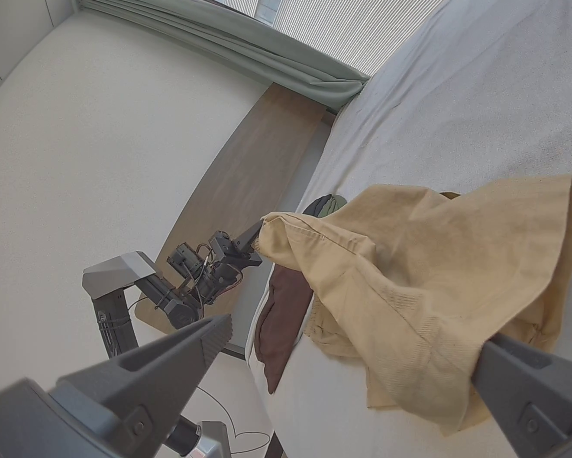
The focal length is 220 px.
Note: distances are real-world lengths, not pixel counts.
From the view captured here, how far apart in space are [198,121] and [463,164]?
1.282 m

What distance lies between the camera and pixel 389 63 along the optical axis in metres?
0.775

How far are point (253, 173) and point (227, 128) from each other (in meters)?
0.323

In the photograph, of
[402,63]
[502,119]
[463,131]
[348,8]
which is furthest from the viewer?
[348,8]

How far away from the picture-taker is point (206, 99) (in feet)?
3.897

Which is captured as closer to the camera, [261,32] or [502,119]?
[502,119]

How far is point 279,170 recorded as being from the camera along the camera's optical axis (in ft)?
3.827

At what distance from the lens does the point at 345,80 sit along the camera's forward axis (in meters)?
1.061

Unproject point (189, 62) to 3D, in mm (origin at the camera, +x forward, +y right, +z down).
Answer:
(1209, -685, -1042)

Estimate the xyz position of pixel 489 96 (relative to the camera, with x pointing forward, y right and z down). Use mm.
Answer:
(194, 273, -180)

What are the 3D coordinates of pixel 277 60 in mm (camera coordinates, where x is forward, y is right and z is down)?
(1069, -85, -931)

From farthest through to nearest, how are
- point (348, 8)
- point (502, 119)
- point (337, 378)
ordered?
point (348, 8)
point (337, 378)
point (502, 119)

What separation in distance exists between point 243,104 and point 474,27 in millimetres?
1219

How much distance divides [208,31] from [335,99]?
2.915 ft

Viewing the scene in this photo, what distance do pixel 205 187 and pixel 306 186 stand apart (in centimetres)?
51.7

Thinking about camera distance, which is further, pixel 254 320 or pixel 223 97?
pixel 223 97

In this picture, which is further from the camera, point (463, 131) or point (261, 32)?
point (261, 32)

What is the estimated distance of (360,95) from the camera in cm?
99.4

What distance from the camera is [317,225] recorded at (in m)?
0.281

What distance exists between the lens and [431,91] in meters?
0.351

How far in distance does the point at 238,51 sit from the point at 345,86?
2.184ft

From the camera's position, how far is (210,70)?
4.036ft

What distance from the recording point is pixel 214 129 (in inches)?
45.84
